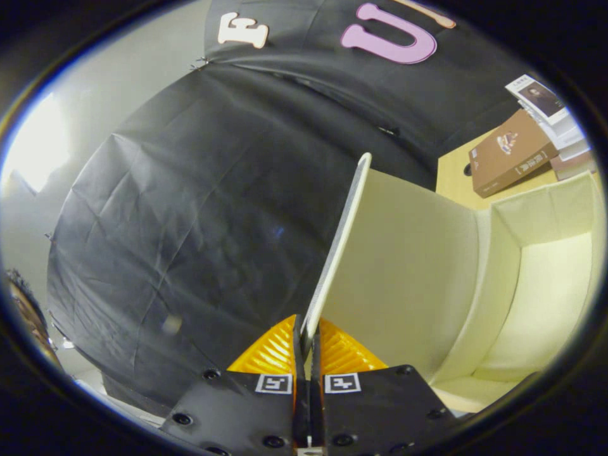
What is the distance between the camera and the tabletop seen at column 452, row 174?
Around 55.8 cm.
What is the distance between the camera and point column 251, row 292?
Around 57.1 cm.
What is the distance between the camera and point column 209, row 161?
Around 62.1 cm.
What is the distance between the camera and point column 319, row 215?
Around 66.0 cm.
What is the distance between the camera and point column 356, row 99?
Around 72.3 cm.
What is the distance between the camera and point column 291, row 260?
Around 61.3 cm.
